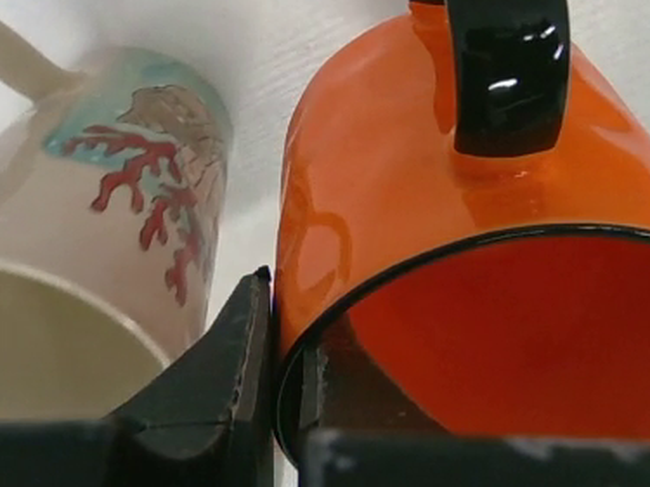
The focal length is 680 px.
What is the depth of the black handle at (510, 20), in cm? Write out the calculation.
Actual size ≈ 1.6 cm
Edges: (450, 36), (566, 7)
Apparent size = √((566 − 450)² + (36 − 7)²) = 120 px
Distance from the camera = focal length × actual size ÷ apparent size = 680 × 1.6 ÷ 120 = 9.1 cm
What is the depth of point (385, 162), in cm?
11.6
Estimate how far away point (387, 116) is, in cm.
12.5
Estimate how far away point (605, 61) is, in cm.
25.6
